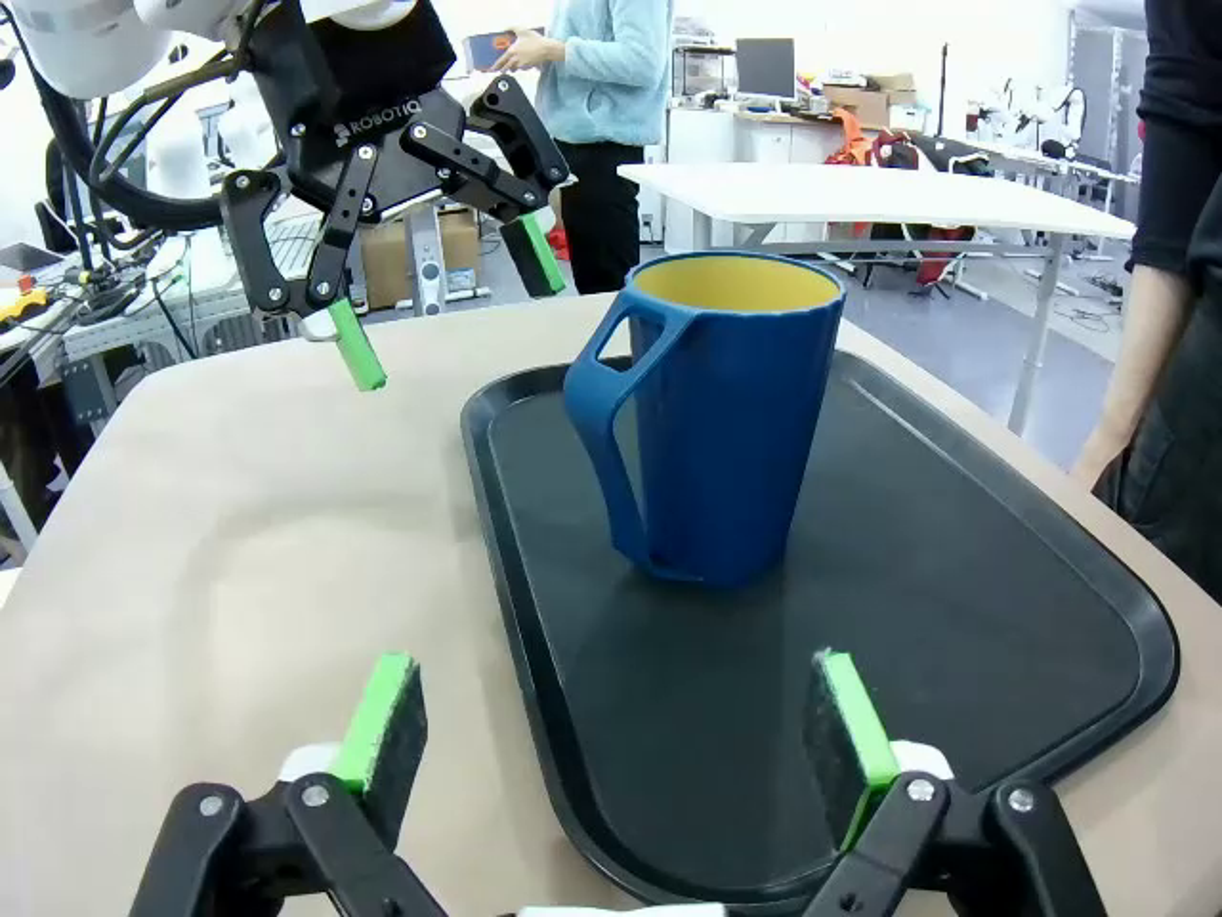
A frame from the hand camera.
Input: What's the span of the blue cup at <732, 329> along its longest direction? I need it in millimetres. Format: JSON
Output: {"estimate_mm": 132}
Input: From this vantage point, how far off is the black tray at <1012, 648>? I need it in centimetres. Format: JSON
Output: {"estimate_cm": 23.7}
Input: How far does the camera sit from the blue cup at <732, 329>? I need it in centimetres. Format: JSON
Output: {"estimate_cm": 20.6}
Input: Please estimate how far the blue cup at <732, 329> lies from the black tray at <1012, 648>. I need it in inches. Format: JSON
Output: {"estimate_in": 6.7}
